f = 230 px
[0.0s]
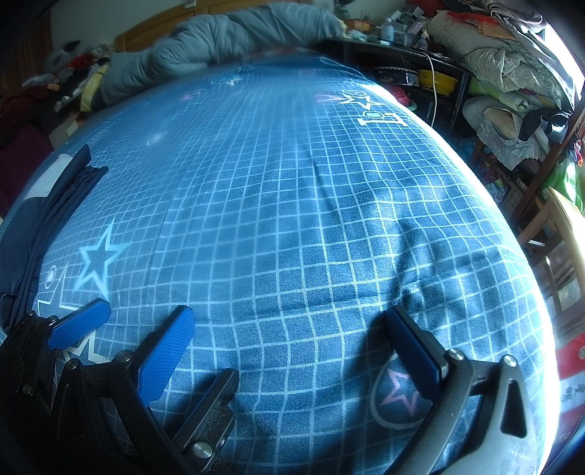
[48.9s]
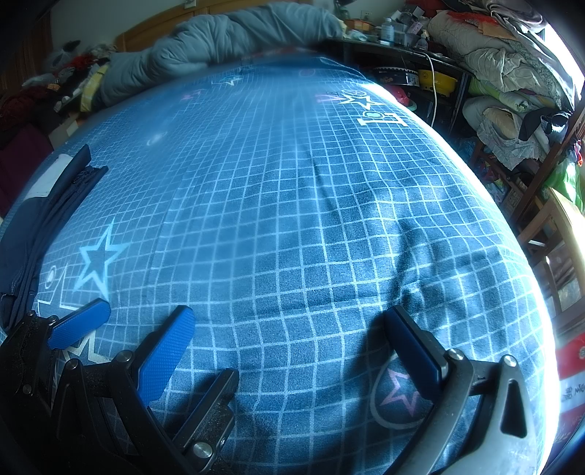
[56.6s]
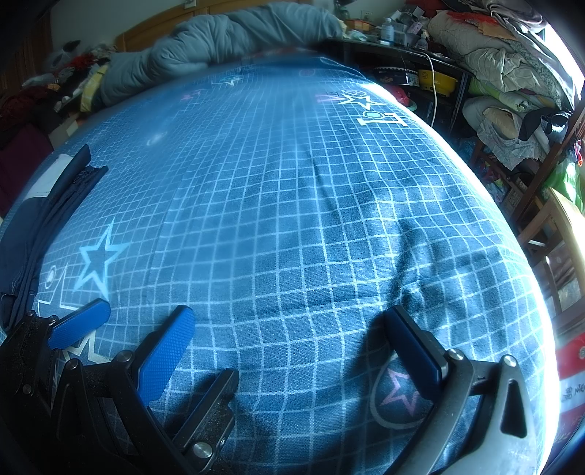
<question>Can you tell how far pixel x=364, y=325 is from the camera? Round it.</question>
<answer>10 cm</answer>
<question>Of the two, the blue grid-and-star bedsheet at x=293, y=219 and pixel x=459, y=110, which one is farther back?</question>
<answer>pixel x=459, y=110</answer>
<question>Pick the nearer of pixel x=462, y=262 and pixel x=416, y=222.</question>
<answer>pixel x=462, y=262</answer>
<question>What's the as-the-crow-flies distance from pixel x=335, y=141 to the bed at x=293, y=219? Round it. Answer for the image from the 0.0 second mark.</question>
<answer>11 cm</answer>
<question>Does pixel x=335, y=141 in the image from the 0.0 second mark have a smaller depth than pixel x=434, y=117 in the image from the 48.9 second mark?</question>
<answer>yes</answer>
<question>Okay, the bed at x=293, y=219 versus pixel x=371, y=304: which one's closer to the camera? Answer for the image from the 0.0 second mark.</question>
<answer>pixel x=371, y=304</answer>
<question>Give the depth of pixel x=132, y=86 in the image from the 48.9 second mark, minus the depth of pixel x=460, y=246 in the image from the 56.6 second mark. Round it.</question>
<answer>54 cm</answer>
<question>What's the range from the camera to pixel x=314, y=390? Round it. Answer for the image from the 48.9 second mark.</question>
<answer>9 cm</answer>
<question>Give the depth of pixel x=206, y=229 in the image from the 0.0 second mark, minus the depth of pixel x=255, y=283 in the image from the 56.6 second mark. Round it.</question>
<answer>3 cm</answer>
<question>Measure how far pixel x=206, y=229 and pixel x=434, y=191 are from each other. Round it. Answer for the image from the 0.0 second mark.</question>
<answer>17 cm</answer>
